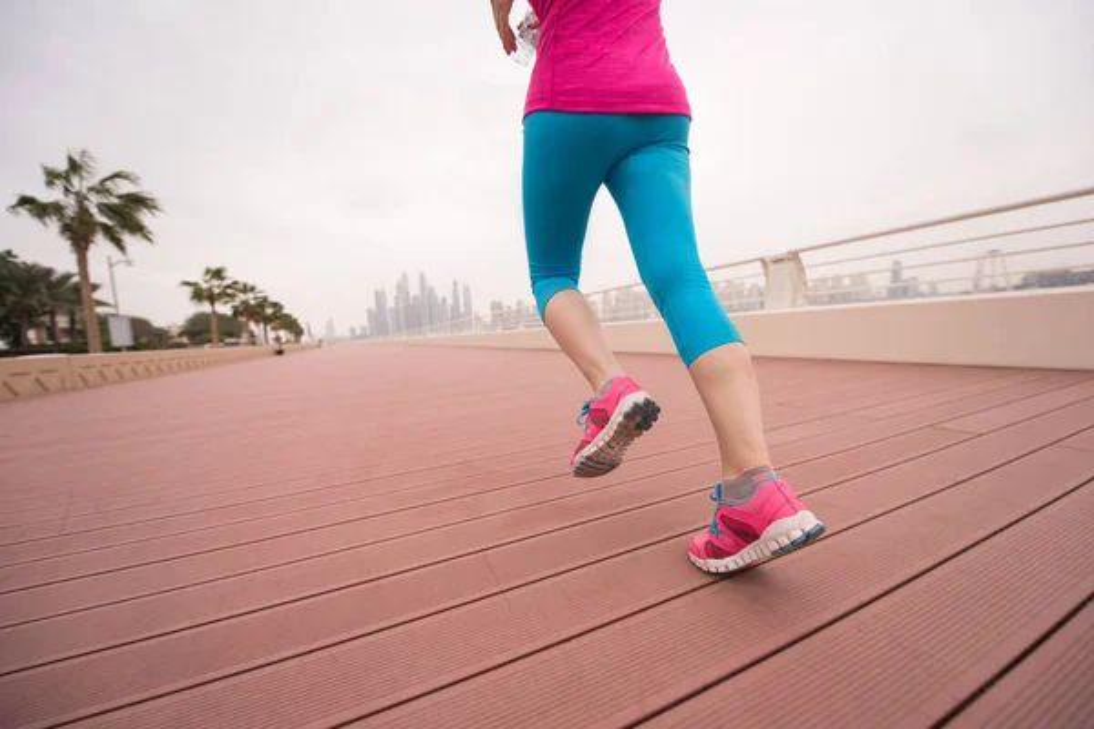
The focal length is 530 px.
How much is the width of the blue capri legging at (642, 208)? 15.6 inches
